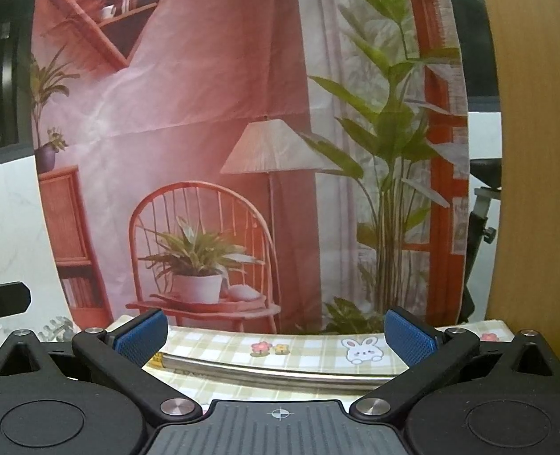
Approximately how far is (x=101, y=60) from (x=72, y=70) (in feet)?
0.366

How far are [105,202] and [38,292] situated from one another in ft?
2.568

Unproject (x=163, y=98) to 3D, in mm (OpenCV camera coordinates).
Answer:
(-292, -324, 757)

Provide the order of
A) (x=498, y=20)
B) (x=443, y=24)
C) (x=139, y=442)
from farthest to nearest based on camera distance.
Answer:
(x=443, y=24) → (x=498, y=20) → (x=139, y=442)

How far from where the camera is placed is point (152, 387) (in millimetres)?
63

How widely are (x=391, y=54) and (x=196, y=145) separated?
1.696ft

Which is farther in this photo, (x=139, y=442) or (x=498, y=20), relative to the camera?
(x=498, y=20)

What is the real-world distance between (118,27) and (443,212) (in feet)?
3.239

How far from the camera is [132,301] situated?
925mm

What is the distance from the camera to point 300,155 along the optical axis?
762 mm

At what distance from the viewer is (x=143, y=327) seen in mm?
105

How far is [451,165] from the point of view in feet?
2.364

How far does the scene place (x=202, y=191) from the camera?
0.809 m

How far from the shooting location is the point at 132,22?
705mm

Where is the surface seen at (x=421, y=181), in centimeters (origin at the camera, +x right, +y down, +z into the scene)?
(33.9, -10.9, 74.1)

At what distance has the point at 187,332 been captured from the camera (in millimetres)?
719

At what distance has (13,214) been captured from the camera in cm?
111.7

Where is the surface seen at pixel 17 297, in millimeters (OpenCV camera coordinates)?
(-160, 42, 153)

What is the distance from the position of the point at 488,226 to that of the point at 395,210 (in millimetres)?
434

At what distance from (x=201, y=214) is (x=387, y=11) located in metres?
0.687

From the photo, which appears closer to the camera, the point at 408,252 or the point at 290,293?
the point at 408,252

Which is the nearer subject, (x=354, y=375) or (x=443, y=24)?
(x=354, y=375)

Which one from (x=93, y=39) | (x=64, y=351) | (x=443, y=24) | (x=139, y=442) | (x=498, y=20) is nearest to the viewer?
(x=139, y=442)
